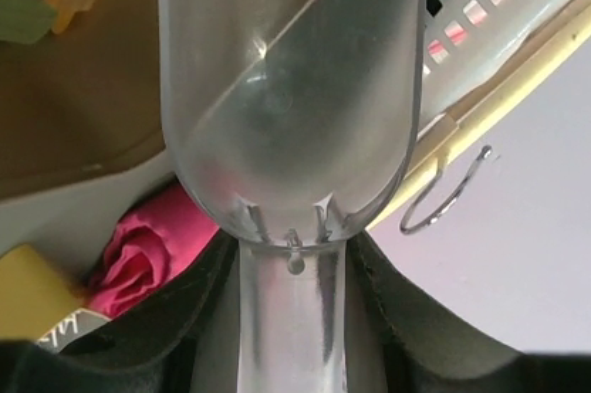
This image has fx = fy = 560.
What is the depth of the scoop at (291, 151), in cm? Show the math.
Actual size ~ 5.9 cm
Edges: (172, 151), (408, 151)
Apparent size = 408 - 172 = 236 px
Distance = focal length * actual size / apparent size = 560 * 5.9 / 236 = 14.0 cm
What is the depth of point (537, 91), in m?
0.46
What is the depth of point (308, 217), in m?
0.13
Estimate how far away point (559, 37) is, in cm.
27.9
